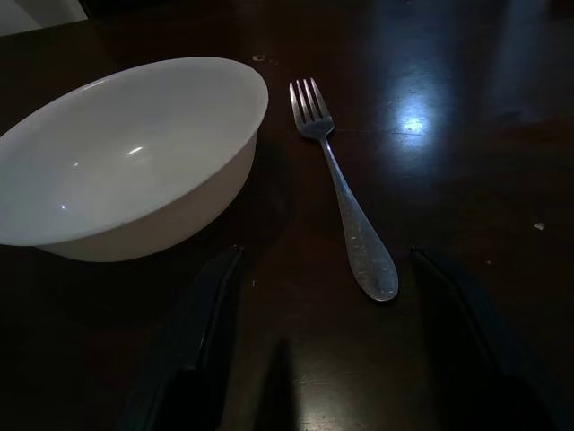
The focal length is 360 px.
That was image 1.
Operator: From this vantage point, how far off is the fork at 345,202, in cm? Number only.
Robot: 18.1
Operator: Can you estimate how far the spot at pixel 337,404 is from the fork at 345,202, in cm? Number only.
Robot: 9.3
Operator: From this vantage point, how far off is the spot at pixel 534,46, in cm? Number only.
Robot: 26.8
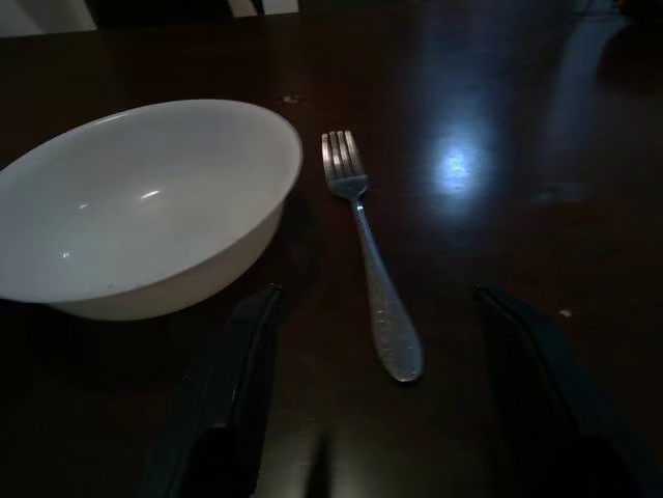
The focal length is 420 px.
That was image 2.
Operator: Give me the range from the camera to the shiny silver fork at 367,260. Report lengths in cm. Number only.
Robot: 20.7
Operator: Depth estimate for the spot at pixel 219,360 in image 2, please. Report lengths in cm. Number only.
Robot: 7.6
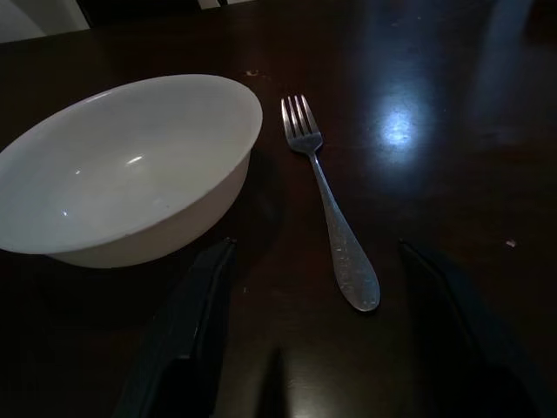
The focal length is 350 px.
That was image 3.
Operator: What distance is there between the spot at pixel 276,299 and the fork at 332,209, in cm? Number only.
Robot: 5.9
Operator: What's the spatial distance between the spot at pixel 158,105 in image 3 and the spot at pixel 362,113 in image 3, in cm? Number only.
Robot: 14.8
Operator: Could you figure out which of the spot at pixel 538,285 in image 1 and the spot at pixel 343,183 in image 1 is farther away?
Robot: spot at pixel 343,183 in image 1
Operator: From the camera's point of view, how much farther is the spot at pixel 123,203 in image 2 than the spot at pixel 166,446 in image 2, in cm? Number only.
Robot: 18.2
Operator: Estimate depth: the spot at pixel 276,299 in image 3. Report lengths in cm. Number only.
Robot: 16.3
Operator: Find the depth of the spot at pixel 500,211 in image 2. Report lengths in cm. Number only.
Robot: 23.3
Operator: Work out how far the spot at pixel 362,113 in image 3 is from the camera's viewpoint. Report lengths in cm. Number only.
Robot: 26.5
